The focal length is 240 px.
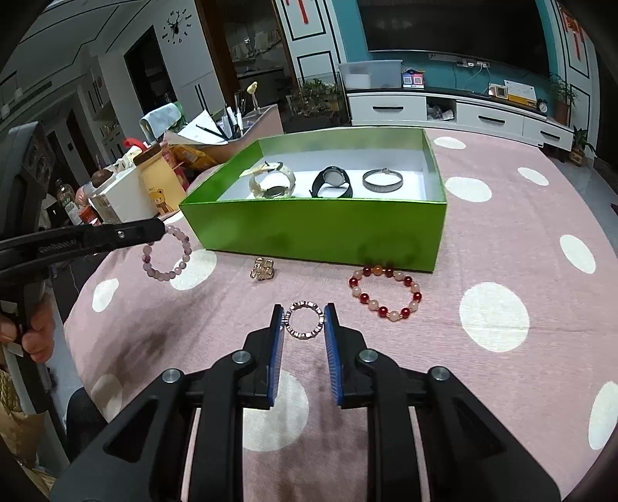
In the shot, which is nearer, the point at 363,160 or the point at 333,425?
the point at 333,425

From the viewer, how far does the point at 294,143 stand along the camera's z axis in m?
0.36

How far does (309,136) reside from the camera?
1.137ft

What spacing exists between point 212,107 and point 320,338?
2990 millimetres

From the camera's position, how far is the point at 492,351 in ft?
0.42

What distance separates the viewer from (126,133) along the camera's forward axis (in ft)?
8.15

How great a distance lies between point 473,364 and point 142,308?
34.8cm

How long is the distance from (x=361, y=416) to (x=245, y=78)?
3.50 metres

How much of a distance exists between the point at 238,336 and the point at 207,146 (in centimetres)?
45.2

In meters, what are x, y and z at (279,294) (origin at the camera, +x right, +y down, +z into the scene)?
(-0.024, 0.041, 0.219)

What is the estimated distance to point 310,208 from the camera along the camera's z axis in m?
0.19

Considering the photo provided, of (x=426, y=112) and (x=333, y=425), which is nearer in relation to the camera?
(x=333, y=425)

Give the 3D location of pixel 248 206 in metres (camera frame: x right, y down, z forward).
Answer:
(-0.053, -0.041, 0.212)

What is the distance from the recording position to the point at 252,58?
305.5 cm

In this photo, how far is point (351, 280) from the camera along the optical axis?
0.21m

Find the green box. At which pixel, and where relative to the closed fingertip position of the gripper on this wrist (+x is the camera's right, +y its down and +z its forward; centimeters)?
[317,231], offset (0.9, -5.3, 7.8)

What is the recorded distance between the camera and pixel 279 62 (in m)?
3.03

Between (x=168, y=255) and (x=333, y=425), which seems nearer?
(x=333, y=425)
